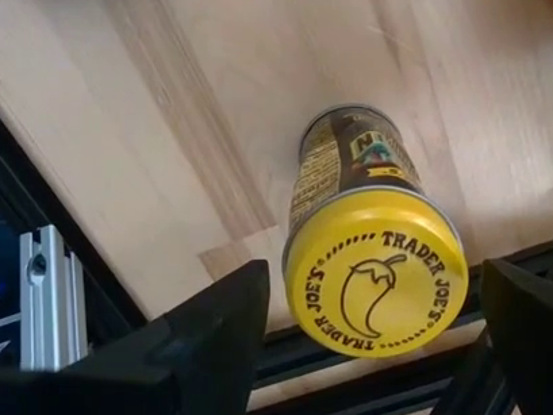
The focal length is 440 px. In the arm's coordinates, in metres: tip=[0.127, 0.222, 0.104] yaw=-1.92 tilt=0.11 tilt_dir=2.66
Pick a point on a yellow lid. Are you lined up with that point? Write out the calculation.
Yellow lid: pixel (375, 268)
Spot straight below the gripper: (381, 279)
Error right in the image: about -0.001 m
Error up in the image: about 0.003 m
Image right, in the arm's axes = (cos(yaw), sin(yaw)) = (cos(-1.92), sin(-1.92)) = (-0.342, -0.940)
Image up, in the arm's axes = (-sin(yaw), cos(yaw)) = (0.940, -0.342)
Move = error right * image right + error up * image up = -0.001 * (-0.342, -0.940) + 0.003 * (0.940, -0.342) = (0.003, 0.000) m
New position = tip + move = (0.127, 0.222) + (0.003, 0.000) = (0.130, 0.222) m
Length of the move = sqrt(0.003^2 + 0.000^2) = 0.003 m
Lined up (within 0.02 m)? 0.003 < 0.02, so yes
